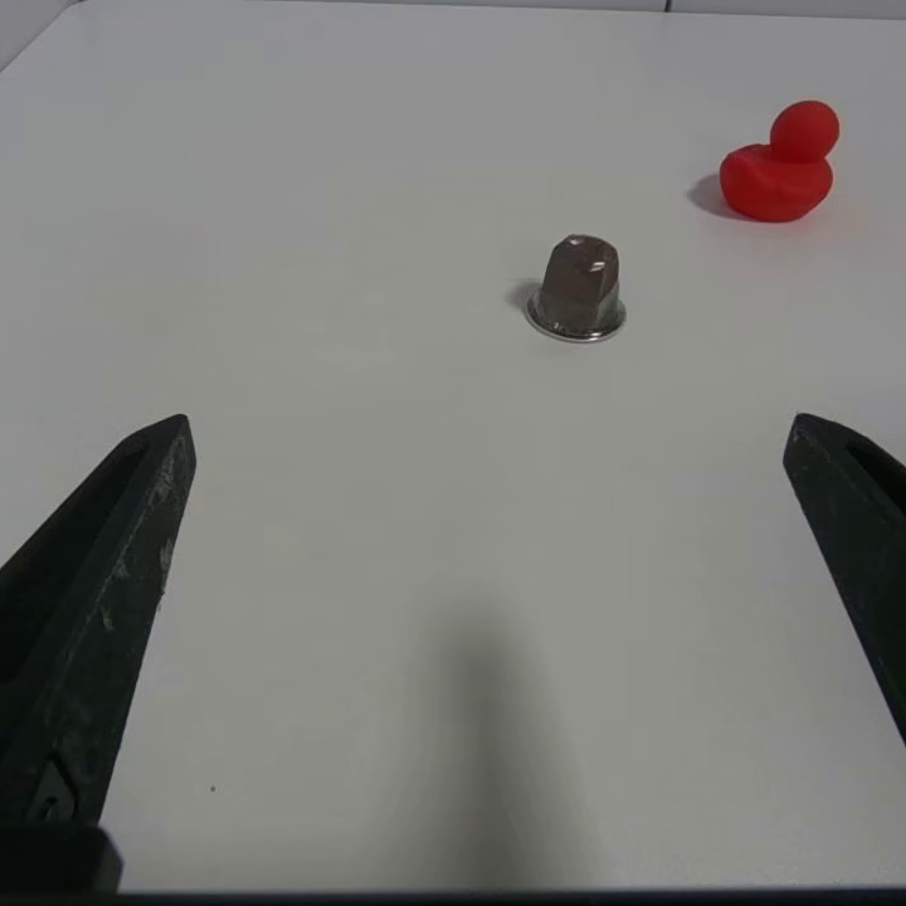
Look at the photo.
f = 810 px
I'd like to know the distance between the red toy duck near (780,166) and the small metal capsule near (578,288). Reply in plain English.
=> They're about 148mm apart.
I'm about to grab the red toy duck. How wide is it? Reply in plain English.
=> I'd say 38mm.
